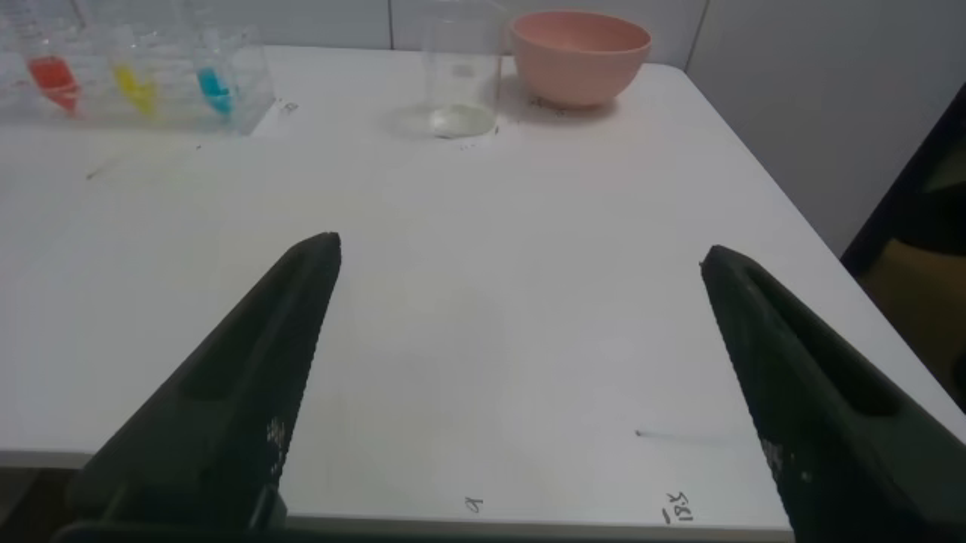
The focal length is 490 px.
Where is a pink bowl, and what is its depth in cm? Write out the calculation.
Pixel: (571, 74)
Opposite edges: (515, 59), (645, 59)
Span in the image = 645 - 515 = 130 px
Physical span ≈ 12.7 cm
Distance from the camera = focal length · physical span / span in the image = 490 · 12.7 / 130 = 47.9 cm
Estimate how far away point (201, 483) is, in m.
0.06
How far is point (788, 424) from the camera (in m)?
0.09
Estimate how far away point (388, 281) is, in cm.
32.1
